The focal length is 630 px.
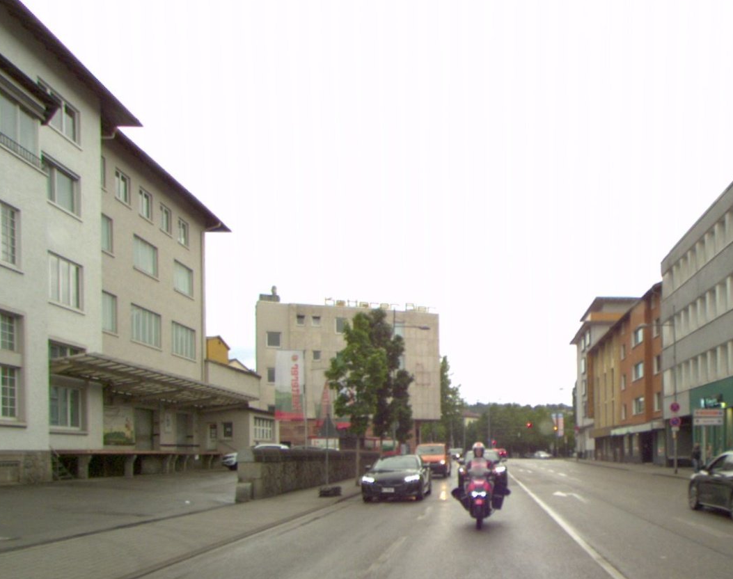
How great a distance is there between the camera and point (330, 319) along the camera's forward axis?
64.3 m

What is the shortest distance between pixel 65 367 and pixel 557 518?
2194 centimetres

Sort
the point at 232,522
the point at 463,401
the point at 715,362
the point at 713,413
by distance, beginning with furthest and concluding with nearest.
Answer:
the point at 463,401
the point at 715,362
the point at 713,413
the point at 232,522

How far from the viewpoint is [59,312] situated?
3089cm

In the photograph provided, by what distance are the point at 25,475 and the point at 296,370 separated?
10.4 meters

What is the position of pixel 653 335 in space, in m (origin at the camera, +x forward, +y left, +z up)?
(45.36, -21.64, -3.00)

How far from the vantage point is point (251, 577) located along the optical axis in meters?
8.40

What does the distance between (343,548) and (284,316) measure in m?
53.7

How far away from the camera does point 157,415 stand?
41412 mm

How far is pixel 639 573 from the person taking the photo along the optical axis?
22.6ft

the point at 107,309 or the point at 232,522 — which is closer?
the point at 232,522

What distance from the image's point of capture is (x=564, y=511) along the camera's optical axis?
13.8 metres

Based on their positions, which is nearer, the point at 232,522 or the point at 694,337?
the point at 232,522

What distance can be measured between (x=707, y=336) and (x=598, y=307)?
45266 millimetres

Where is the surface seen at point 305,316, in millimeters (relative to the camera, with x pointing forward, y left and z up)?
(64283, 5306, -2831)

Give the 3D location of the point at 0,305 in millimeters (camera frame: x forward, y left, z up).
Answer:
(24624, 11881, -879)

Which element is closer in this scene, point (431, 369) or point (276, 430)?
point (276, 430)

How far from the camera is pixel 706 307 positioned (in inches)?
1371

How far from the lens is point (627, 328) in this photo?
54.2 m

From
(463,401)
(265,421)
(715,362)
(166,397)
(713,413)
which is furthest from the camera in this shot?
(463,401)

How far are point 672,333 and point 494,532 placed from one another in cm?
3471

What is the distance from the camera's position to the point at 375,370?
25994mm

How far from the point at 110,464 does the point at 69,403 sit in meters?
3.57
